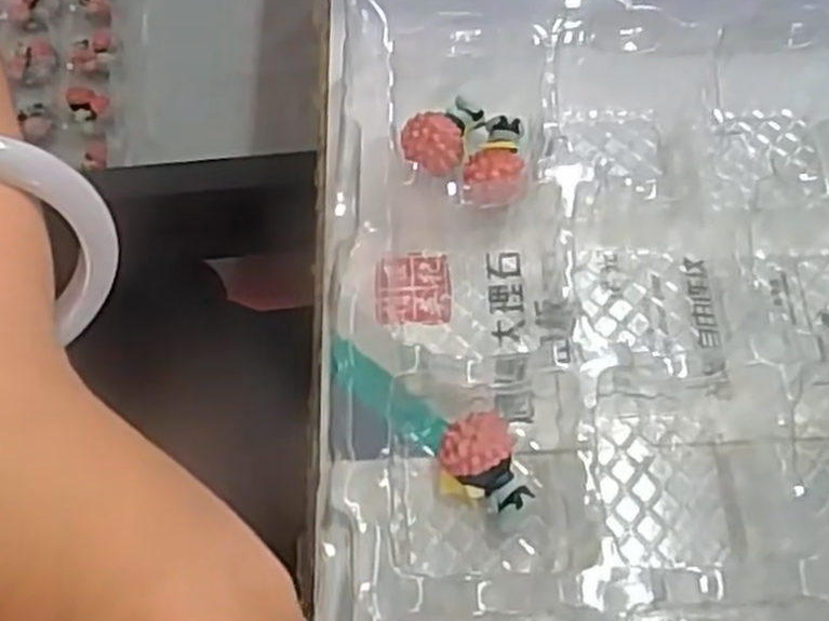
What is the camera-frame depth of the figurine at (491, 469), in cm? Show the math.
Edge pixels: (492, 411), (493, 511)
Physical size across the line of sight ≈ 2.6 cm
Apparent size = √((493 - 492)² + (511 - 411)²) = 100 px
Focal length ≈ 860 px
Distance from the camera = focal length · physical size / apparent size = 860 · 2.6 / 100 = 22.4 cm
